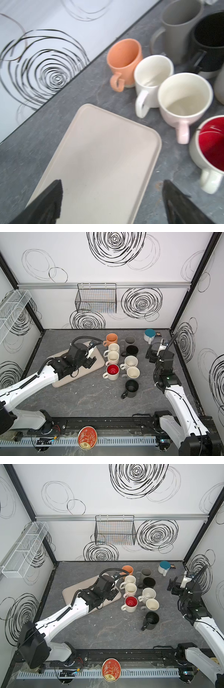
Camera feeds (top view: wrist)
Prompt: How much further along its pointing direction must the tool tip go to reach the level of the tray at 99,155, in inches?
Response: The tray at 99,155 is 7.7 inches ahead.

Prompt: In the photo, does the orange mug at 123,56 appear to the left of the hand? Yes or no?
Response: No

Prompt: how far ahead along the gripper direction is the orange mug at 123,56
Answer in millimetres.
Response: 329 millimetres more.

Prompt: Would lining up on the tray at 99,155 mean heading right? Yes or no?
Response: No

